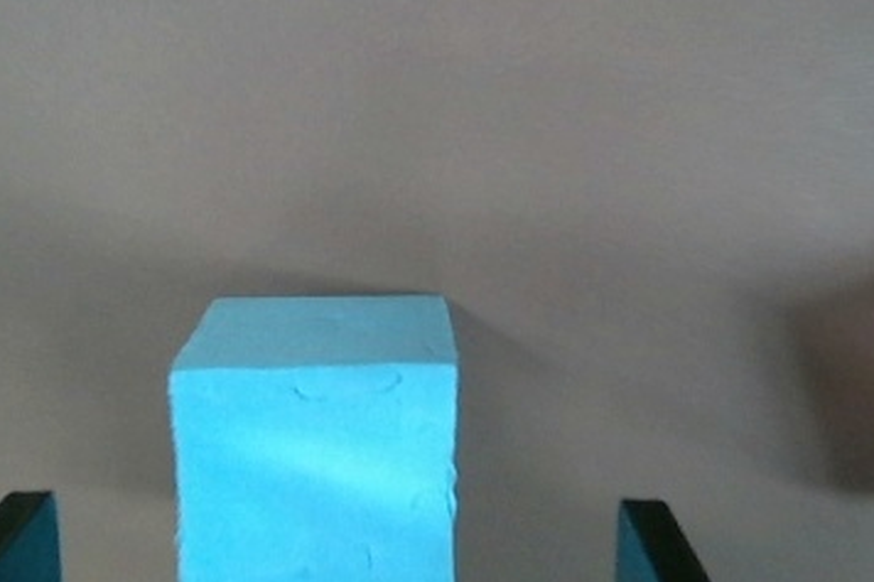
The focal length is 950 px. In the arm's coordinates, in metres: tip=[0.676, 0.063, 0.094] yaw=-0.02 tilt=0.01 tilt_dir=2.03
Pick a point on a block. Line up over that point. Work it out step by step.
Block: at (317, 465)
Going straight down, the gripper lands at: (356, 441)
Gap right in the image ≈ -0.008 m
Gap up in the image ≈ -0.005 m
Image right, in the arm's axes = (cos(yaw), sin(yaw)) = (cos(-0.02), sin(-0.02)) = (1.000, -0.020)
Image up, in the arm's axes = (-sin(yaw), cos(yaw)) = (0.020, 1.000)
Move = gap right × image right + gap up × image up = -0.008 × (1.000, -0.020) + (-0.005) × (0.020, 1.000) = (-0.008, -0.005) m
Goal = tip + move = (0.676, 0.063) + (-0.008, -0.005) = (0.668, 0.058) m
Length of the move = √((-0.008)² + (-0.005)²) = 0.009 m
Lined up to begin with (within 0.02 m)? 0.009 < 0.02, so yes
